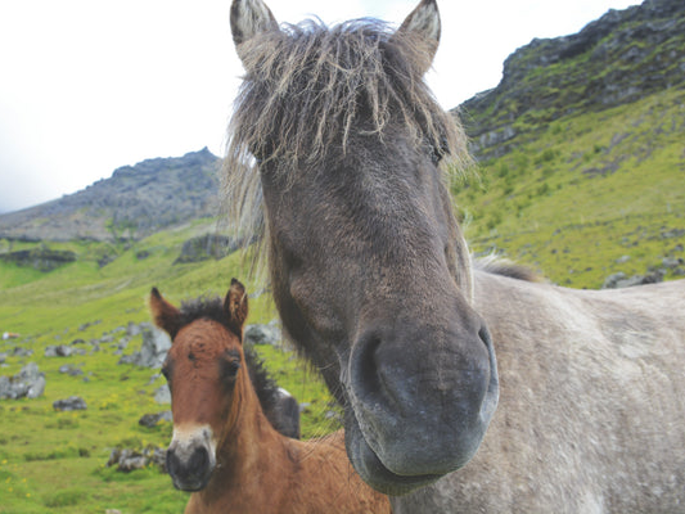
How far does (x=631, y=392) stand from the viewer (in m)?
2.57

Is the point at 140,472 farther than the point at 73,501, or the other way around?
the point at 140,472

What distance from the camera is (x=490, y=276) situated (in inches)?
130

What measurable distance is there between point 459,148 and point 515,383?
5.21 ft

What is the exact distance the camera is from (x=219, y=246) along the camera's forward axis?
3.68 m

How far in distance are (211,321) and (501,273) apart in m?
3.43

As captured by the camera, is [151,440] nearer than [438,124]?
No

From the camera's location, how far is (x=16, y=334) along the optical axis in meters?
60.0

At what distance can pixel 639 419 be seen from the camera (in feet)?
8.22

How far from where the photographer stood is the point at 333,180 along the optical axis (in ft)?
6.46

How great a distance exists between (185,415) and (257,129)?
3.19 metres

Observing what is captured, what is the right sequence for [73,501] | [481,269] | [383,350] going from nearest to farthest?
1. [383,350]
2. [481,269]
3. [73,501]

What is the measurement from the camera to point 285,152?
2.14 metres

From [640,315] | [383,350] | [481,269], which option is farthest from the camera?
[481,269]

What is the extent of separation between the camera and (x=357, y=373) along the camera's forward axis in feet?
4.81

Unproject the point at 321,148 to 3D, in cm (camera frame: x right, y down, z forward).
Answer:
(-11, -57, 204)

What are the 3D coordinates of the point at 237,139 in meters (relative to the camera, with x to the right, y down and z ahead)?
(-0.71, -0.79, 2.59)

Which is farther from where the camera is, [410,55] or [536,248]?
[536,248]

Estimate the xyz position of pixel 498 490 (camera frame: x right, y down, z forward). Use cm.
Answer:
(81, 122, 205)

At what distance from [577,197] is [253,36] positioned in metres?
63.7

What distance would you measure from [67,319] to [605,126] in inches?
4494

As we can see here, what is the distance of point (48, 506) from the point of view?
844 centimetres

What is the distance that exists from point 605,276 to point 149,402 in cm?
2560
